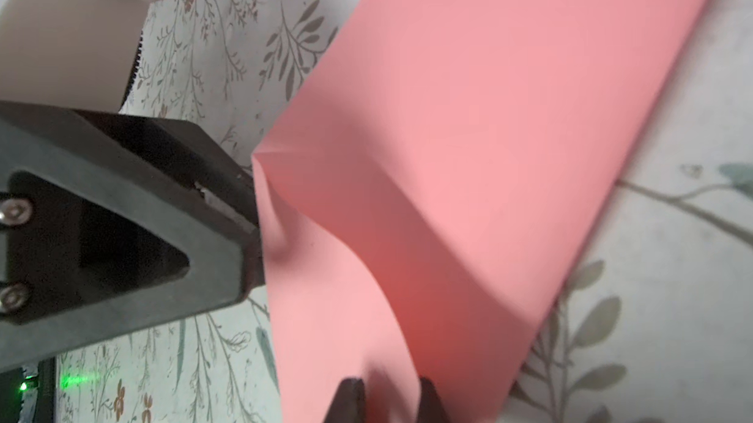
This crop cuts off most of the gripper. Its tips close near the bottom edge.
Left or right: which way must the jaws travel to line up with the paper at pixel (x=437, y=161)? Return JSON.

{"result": "right"}

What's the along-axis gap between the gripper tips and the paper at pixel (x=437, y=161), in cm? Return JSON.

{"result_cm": 3.2}

